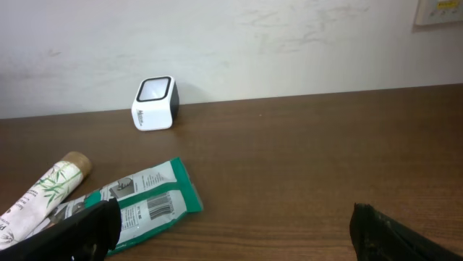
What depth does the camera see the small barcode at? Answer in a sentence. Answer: That's 31.7 cm.
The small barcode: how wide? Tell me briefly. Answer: Looks like 3.1 cm.
